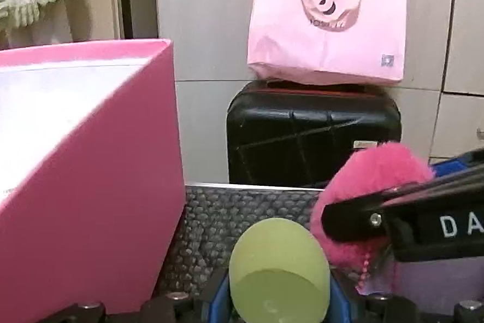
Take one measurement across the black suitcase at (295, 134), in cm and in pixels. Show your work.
Actual span ≈ 34.7 cm
Edge pixels: (226, 131), (399, 139)
Span in pixels = √((399 - 226)² + (139 - 131)²) = 173 px
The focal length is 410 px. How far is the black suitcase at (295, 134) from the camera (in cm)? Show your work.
Distance = focal length · actual span / span in pixels = 410 · 34.7 / 173 = 82.2 cm
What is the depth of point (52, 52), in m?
0.219
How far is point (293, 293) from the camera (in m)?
0.127
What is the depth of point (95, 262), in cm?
13.4
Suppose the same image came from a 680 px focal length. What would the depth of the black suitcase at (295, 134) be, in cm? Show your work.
Distance = focal length · actual span / span in pixels = 680 · 34.7 / 173 = 136.4 cm
